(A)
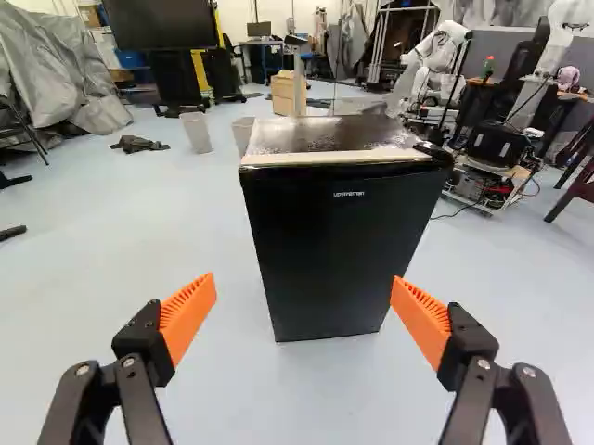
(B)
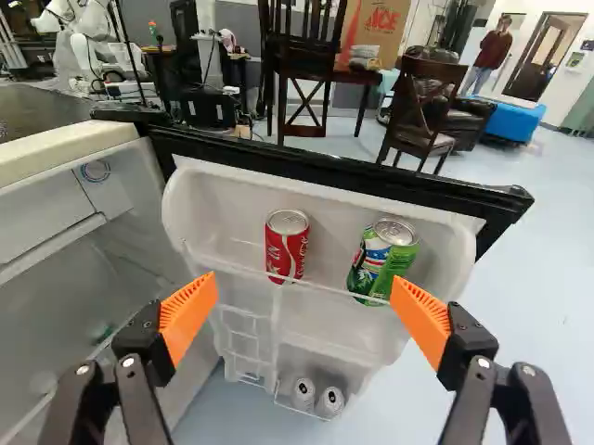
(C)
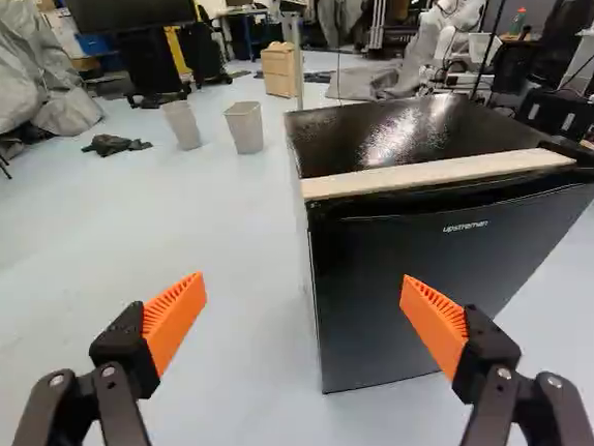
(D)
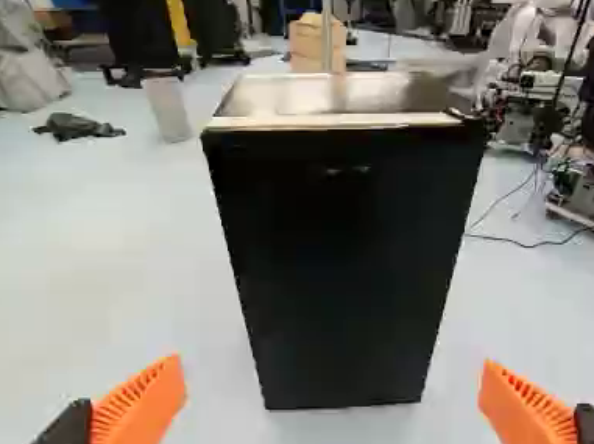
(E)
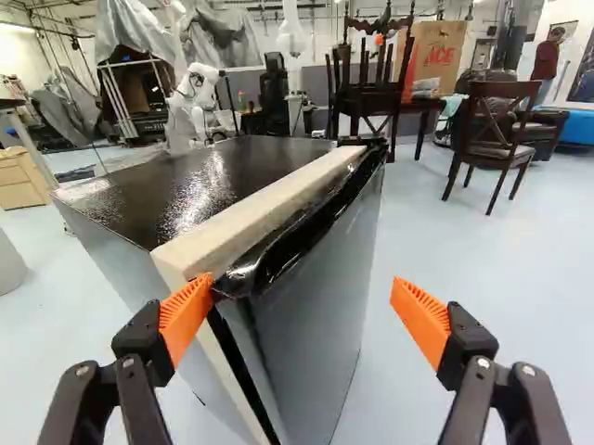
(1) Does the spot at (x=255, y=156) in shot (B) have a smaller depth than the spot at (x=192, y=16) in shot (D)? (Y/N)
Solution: Y
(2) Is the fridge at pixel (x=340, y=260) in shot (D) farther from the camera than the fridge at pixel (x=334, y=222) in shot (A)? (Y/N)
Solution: Y
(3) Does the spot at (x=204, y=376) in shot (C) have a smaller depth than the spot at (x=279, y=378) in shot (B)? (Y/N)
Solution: N
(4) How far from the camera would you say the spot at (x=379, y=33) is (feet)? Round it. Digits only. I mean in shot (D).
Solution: 24
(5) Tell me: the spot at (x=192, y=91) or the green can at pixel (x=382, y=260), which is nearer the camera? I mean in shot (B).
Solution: green can at pixel (x=382, y=260)
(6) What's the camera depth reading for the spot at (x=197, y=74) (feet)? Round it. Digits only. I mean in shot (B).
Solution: 7
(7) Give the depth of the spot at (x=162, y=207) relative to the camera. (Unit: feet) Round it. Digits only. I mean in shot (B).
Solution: 1
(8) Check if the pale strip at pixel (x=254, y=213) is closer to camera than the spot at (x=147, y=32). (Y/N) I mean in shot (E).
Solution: Y
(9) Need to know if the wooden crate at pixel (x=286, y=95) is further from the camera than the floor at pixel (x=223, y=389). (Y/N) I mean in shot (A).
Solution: Y
